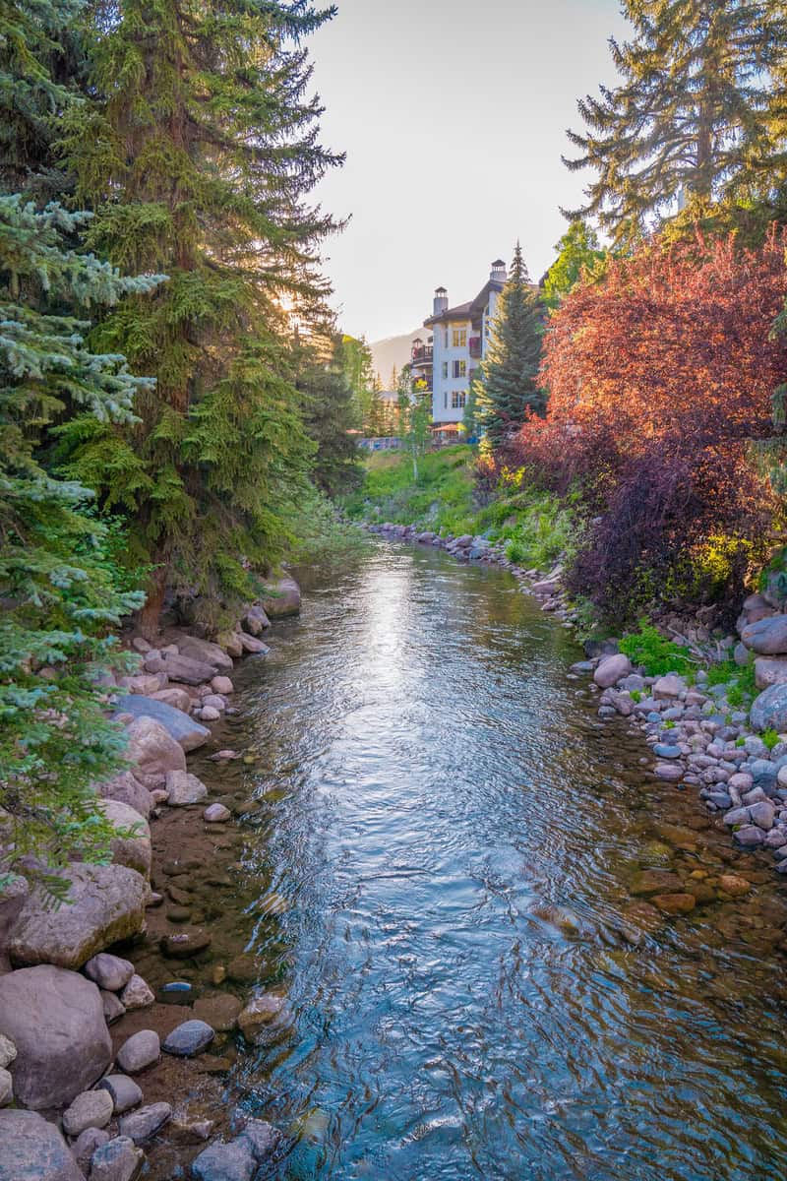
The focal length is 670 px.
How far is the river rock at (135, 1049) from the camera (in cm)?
434.0
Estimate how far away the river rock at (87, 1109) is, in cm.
386.3
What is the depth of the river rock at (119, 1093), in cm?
405.1
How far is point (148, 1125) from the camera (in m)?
3.877
